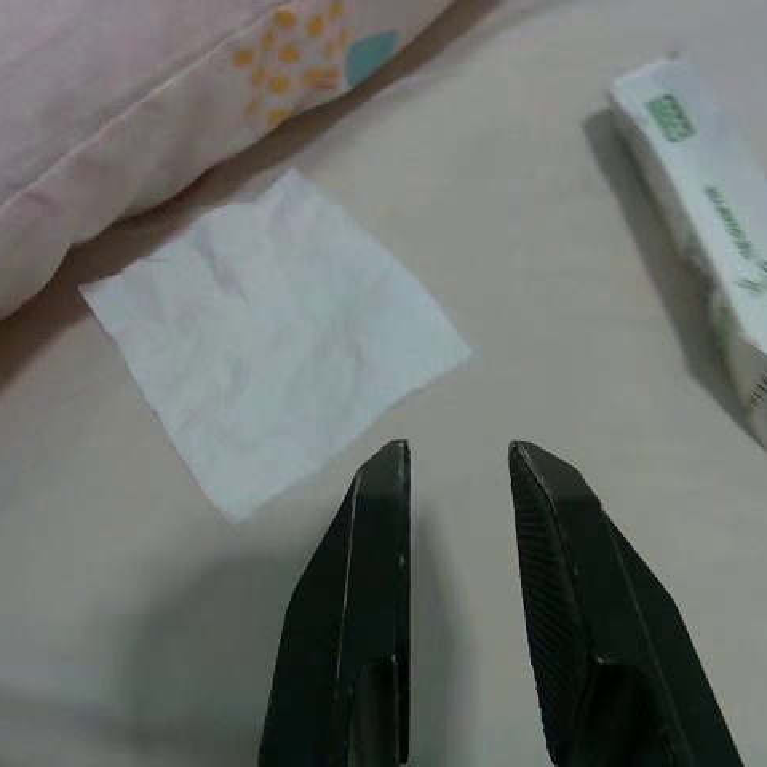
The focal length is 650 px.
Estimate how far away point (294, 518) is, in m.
0.198
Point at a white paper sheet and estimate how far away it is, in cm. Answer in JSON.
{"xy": [272, 328], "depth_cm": 22.6}
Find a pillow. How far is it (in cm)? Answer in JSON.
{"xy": [51, 119], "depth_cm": 17.4}
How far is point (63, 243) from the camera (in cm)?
19.2
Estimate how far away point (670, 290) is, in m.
0.237
